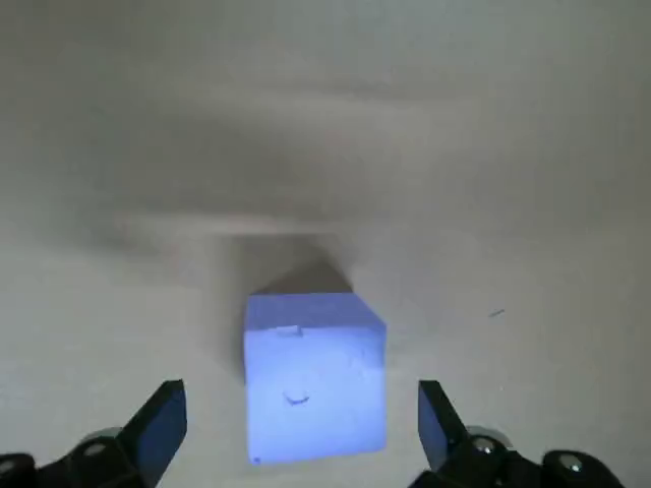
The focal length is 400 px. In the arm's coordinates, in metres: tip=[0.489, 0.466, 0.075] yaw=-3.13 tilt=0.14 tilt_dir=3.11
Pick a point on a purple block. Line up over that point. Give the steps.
Purple block: at (312, 376)
Where the gripper would land: (304, 379)
Gap right in the picture ~ 0.003 m
Gap up in the picture ~ 0.000 m
Picture right, in the arm's axes = (cos(yaw), sin(yaw)) = (cos(-3.13), sin(-3.13)) = (-1.000, -0.012)
Picture up, in the arm's axes = (-sin(yaw), cos(yaw)) = (0.012, -1.000)
Move = gap right * picture right + gap up * picture up = 0.003 * (-1.000, -0.012) + 0.000 * (0.012, -1.000) = (-0.003, 0.000) m
New position = tip + move = (0.489, 0.466) + (-0.003, 0.000) = (0.486, 0.466) m
Length of the move = sqrt((-0.003)**2 + 0.000**2) = 0.003 m
Lined up to begin with (within 0.02 m)? 0.003 < 0.02, so yes
